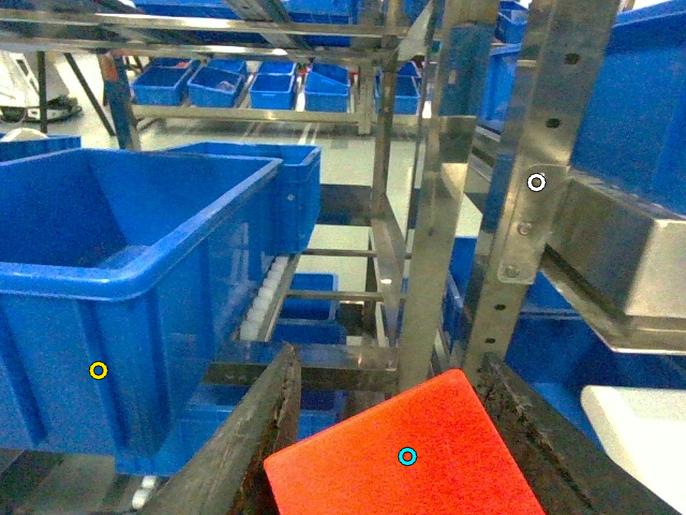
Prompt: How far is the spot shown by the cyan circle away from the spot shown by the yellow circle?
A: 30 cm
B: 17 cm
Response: A

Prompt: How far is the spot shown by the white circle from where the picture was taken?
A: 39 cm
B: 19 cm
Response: A

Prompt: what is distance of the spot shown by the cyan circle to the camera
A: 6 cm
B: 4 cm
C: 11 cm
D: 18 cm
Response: A

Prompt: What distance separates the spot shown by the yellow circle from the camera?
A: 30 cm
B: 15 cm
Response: A

